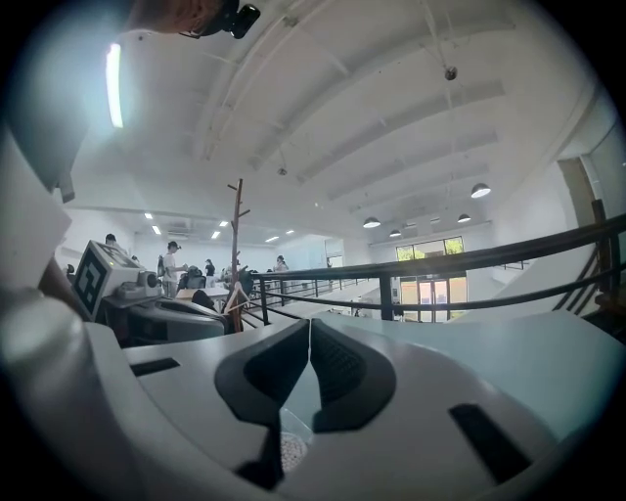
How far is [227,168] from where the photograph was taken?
2982 millimetres

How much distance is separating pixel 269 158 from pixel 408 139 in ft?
10.964

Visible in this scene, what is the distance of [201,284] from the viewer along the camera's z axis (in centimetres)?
296.2

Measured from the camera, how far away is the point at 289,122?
233.8 cm

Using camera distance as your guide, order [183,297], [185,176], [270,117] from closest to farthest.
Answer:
[183,297], [270,117], [185,176]

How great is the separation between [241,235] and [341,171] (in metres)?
3.770

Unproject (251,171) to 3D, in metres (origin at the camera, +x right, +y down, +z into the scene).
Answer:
(-1.578, -1.977, 3.404)

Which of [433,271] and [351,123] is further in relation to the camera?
[351,123]

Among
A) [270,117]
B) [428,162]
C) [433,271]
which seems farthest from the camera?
[428,162]

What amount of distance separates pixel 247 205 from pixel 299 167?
1.757 m

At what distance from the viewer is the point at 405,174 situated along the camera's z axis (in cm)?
366.7

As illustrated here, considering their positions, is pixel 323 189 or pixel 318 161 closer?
pixel 318 161

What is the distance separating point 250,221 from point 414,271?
13.150 feet

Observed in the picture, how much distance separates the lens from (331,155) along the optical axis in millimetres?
3425

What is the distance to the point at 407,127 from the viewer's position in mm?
2366

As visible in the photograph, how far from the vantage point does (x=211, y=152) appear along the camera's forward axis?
7.833ft

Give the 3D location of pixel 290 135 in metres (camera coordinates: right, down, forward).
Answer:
(-0.458, -2.354, 2.624)

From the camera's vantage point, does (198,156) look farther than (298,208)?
No

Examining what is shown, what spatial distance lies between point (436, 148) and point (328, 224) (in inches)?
163.40

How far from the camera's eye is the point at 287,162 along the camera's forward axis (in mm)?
3487

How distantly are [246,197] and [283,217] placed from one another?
1.255 m

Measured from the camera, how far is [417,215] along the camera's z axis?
520.4 cm

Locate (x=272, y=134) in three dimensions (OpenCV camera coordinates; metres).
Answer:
(-0.829, -2.329, 2.525)
